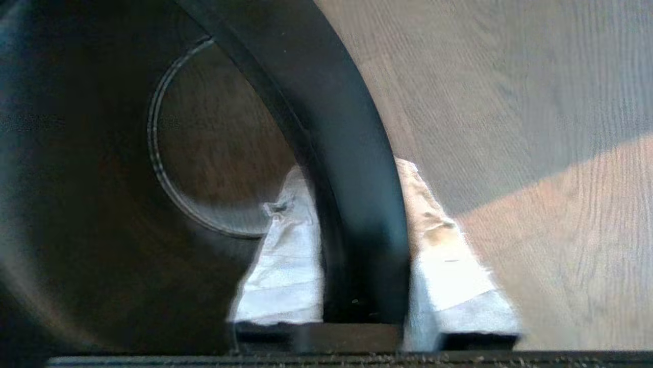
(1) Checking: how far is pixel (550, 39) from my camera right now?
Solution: ~17 inches
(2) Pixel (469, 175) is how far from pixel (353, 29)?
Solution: ~10 inches
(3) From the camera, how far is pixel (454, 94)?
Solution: ~17 inches
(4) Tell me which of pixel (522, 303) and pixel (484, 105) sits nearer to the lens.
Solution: pixel (484, 105)
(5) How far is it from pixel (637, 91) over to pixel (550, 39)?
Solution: ~6 inches
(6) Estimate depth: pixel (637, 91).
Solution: ~18 inches
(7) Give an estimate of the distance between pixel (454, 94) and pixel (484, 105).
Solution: ~2 inches
